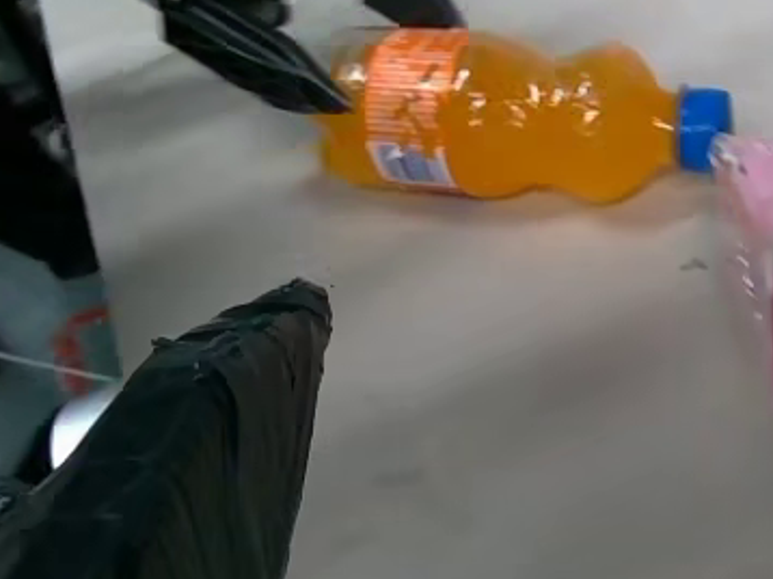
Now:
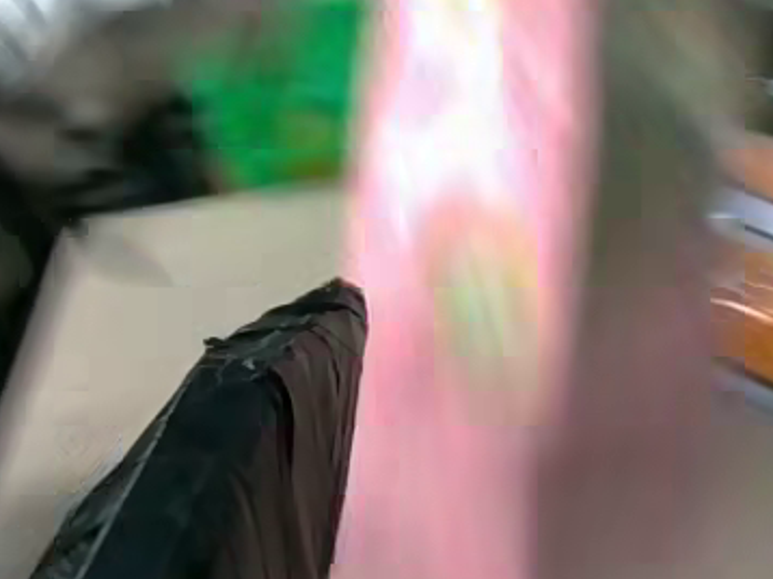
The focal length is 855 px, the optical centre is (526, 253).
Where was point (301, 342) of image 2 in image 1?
on the gripper
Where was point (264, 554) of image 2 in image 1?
on the gripper
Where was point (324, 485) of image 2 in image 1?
on the gripper
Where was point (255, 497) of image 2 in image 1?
on the gripper
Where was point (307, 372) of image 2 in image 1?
on the gripper
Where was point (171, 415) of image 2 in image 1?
on the gripper
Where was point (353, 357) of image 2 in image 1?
on the gripper
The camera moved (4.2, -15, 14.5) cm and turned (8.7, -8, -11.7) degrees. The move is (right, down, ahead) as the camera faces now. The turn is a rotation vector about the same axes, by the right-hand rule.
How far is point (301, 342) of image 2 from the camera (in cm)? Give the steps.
Match in image 1: it moves with the camera, so can't triangulate
Depth by eye ≈ 8.1 cm
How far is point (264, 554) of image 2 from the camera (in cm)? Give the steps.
Match in image 1: it moves with the camera, so can't triangulate
Depth by eye ≈ 6.7 cm
